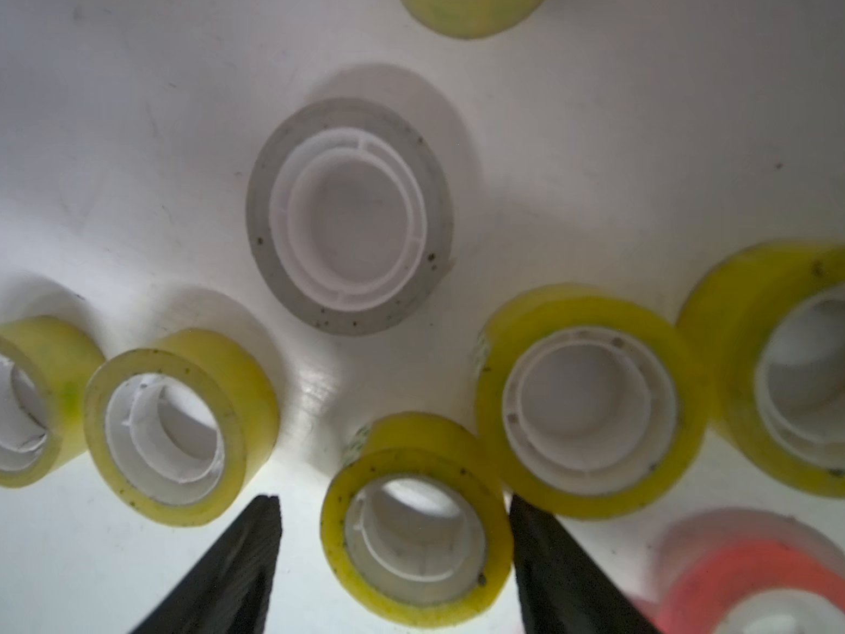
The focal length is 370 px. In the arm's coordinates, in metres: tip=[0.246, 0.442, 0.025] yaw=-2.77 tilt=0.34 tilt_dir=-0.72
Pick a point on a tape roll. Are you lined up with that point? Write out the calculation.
Tape roll: at (417, 540)
Going straight down, the gripper lands at: (397, 484)
Error right in the image ≈ 0.006 m
Error up in the image ≈ -0.016 m
Image right, in the arm's axes = (cos(yaw), sin(yaw)) = (cos(-2.77), sin(-2.77)) = (-0.932, -0.363)
Image up, in the arm's axes = (-sin(yaw), cos(yaw)) = (0.363, -0.932)
Move = error right · image right + error up · image up = 0.006 · (-0.932, -0.363) + (-0.016) · (0.363, -0.932) = (-0.011, 0.013) m
Target = tip + move = (0.246, 0.442) + (-0.011, 0.013) = (0.235, 0.455) m
Distance to move = √((-0.011)² + 0.013²) = 0.017 m
Lined up (within 0.02 m)? 0.017 < 0.02, so yes
